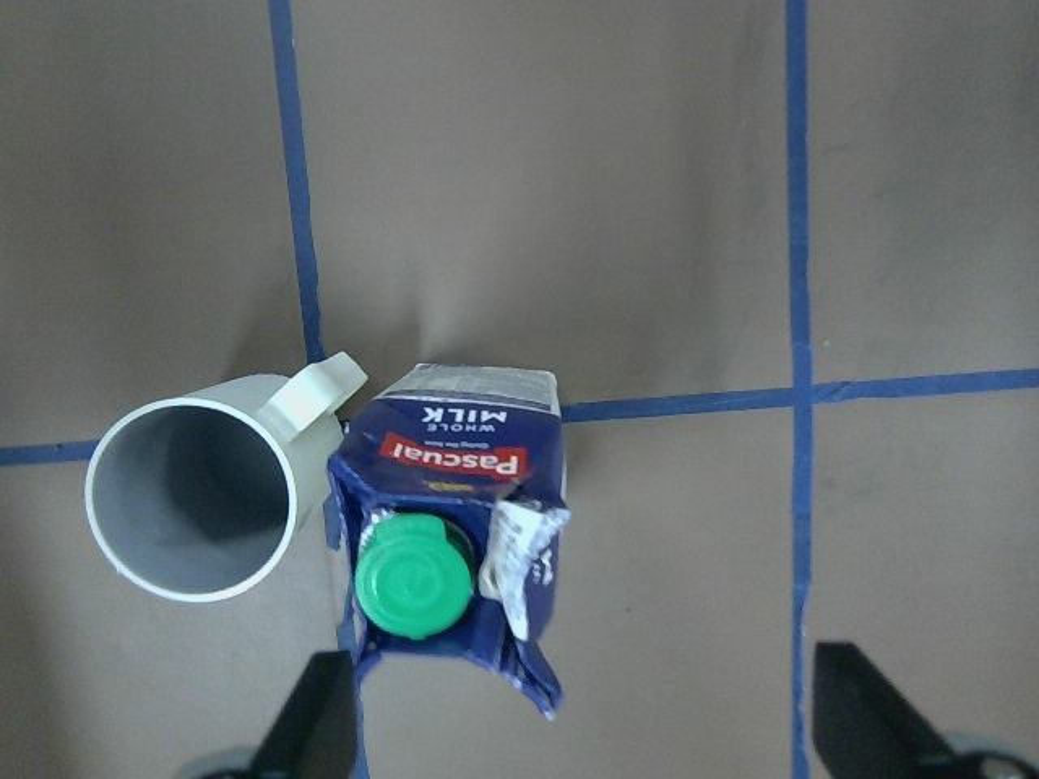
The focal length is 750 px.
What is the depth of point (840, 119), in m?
0.363
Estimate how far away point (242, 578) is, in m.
0.309
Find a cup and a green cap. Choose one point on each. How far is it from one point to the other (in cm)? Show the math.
Cup: at (203, 482), depth ~ 37.4 cm
Green cap: at (413, 576), depth ~ 19.2 cm
Difference across the image ~ 13.3 cm
Depth difference = 37.4 - 19.2 = 18.2 cm
Straight-line distance = sqrt(difference across the image**2 + depth difference**2) = sqrt(13.3**2 + 18.2**2) = 22.5 cm
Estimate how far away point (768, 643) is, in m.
0.405
